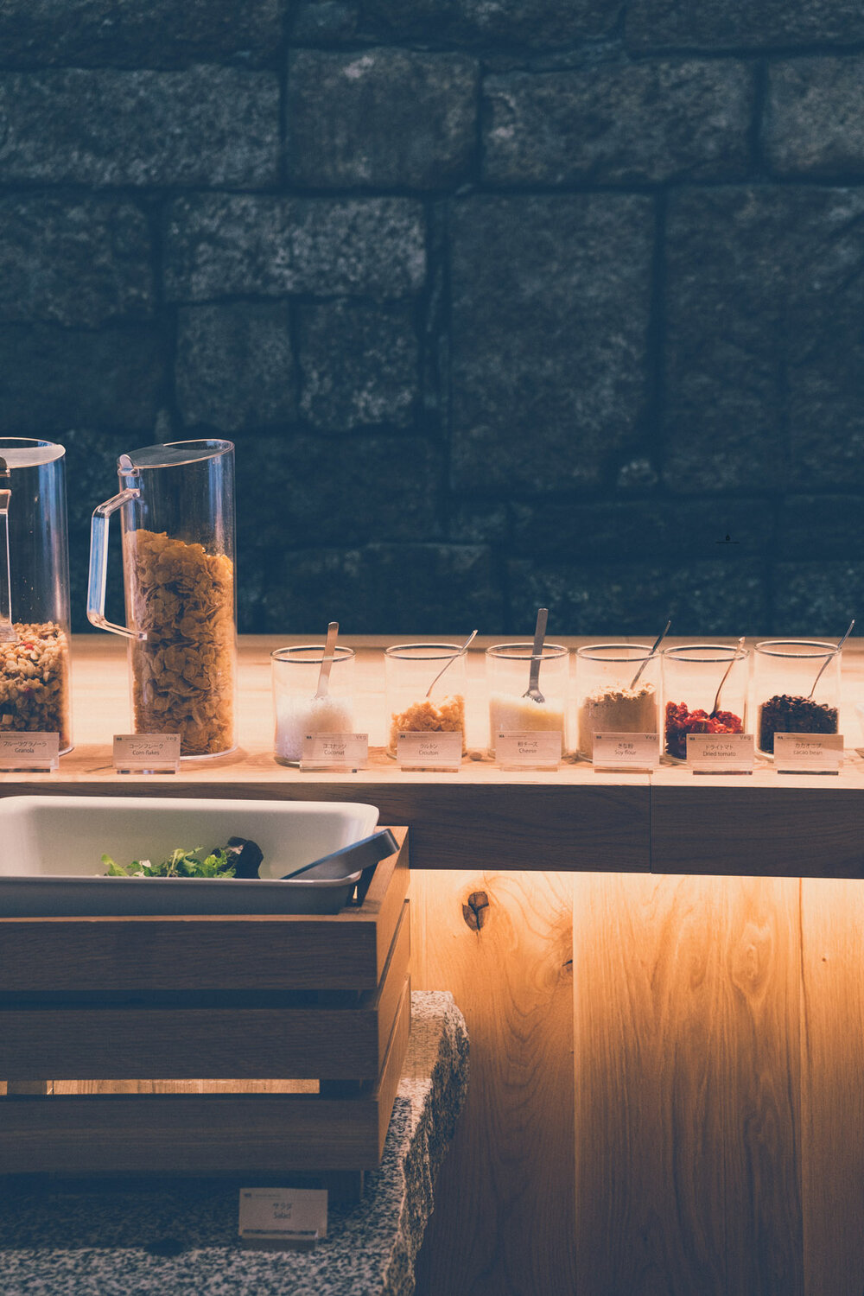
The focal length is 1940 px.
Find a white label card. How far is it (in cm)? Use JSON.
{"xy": [282, 1215], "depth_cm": 136.5}
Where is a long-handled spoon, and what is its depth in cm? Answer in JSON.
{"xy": [536, 657], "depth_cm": 156.6}
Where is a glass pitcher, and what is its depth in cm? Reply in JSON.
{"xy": [175, 588], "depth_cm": 157.5}
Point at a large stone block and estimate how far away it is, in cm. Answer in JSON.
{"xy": [547, 337], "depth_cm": 260.1}
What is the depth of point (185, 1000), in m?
1.380
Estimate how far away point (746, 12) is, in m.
2.545
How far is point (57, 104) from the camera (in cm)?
263.9
